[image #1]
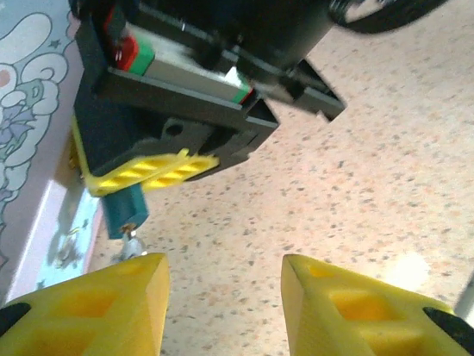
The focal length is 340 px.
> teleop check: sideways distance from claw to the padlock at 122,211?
The lateral offset of the padlock at 122,211 from the gripper fingertips is 0.045 m to the left.
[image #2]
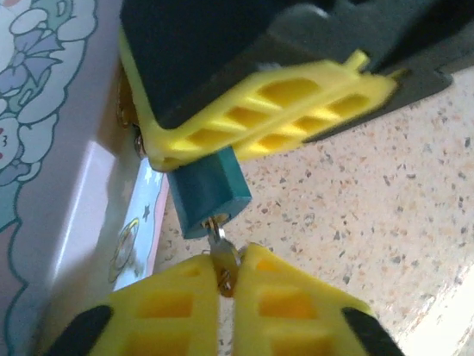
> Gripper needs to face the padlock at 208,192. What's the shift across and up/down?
Lining the jaws up with the padlock at 208,192 requires a translation of 0.004 m to the left and 0.025 m up.
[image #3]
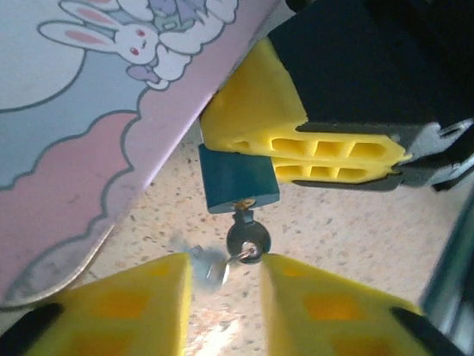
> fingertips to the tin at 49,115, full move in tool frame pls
I can touch the tin at 49,115 with my fingertips by moving 0.038 m to the left, 0.046 m up and 0.000 m back.
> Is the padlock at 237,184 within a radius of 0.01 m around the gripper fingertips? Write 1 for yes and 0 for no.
0
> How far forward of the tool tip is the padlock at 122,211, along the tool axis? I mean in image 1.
The remaining forward travel before the fingers are even with the padlock at 122,211 is 0.049 m.
